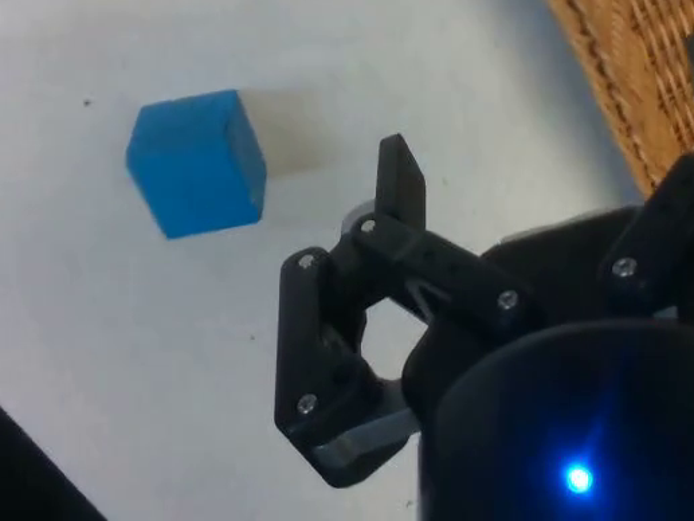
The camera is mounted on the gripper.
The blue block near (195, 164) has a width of 3 inches.
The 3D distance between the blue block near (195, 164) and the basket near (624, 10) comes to 8 inches.
